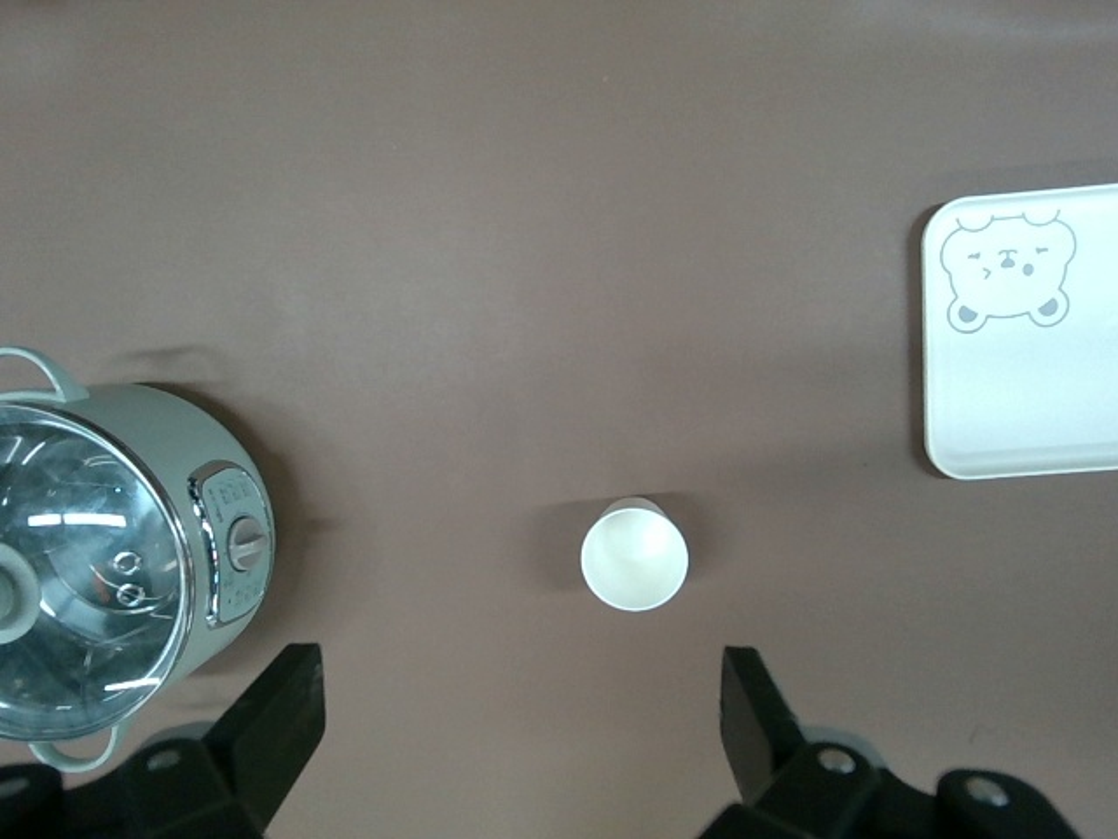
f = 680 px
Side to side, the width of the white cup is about 0.08 meters.
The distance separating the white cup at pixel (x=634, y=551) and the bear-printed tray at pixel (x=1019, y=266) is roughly 0.38 meters.
